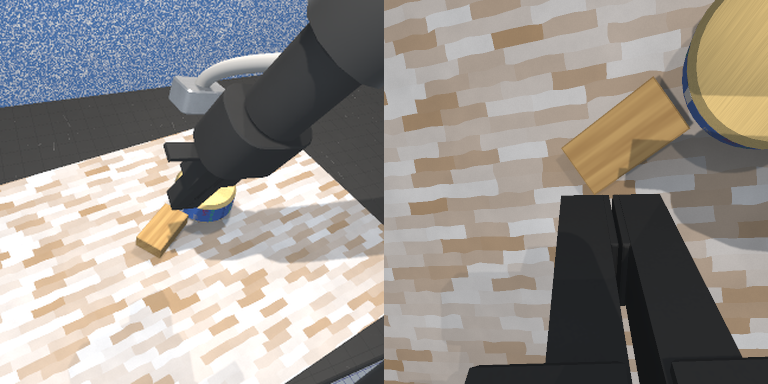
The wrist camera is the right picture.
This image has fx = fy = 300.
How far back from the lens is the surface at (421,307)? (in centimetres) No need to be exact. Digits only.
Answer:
26
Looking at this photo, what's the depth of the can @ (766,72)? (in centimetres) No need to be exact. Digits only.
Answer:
14
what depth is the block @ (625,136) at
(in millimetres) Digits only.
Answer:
173
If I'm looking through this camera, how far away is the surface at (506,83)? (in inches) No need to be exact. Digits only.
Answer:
8
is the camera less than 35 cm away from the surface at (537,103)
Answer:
Yes.
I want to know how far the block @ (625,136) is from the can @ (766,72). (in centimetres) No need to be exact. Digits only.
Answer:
7
